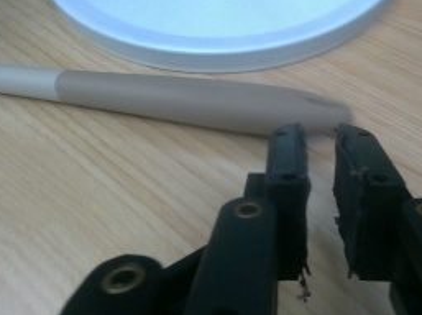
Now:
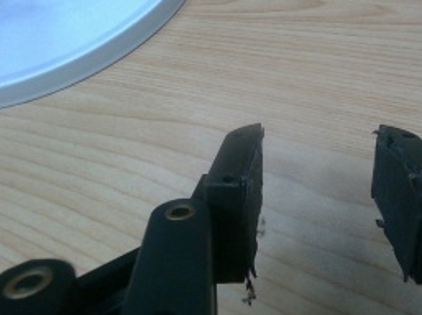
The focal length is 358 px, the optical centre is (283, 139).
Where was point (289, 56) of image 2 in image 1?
out of view
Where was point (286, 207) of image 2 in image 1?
out of view
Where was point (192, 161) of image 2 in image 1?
hidden
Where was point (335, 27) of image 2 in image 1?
out of view
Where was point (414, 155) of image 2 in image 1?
on the gripper
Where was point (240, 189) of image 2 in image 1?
on the gripper
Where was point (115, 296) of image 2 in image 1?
on the gripper
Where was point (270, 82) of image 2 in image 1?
out of view
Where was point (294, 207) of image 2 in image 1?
out of view
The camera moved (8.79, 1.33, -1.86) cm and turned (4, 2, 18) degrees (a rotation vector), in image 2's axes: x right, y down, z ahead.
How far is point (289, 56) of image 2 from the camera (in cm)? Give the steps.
Same point in image 1: out of view, so can't triangulate
Estimated depth ~ 17.7 cm
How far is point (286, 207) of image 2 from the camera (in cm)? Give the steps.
Same point in image 1: out of view, so can't triangulate
Estimated depth ~ 13.0 cm
